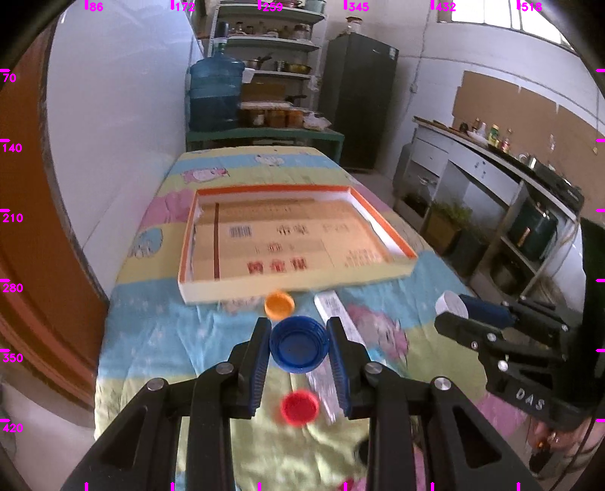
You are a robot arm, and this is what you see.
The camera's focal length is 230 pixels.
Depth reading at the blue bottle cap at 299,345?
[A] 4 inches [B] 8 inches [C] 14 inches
[A]
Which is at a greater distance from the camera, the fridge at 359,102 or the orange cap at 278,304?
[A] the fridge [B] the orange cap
[A]
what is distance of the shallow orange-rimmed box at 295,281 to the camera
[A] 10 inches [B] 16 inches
[A]
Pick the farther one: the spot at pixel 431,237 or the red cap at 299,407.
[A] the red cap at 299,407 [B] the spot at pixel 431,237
[B]
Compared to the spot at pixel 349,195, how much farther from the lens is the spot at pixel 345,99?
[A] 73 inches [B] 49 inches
[B]
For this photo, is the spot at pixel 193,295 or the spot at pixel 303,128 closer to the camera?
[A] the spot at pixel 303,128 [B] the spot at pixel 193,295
[B]
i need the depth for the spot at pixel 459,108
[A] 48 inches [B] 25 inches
[A]
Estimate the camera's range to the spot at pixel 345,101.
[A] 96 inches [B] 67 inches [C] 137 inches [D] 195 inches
[B]
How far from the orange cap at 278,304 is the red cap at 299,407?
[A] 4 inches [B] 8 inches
[A]
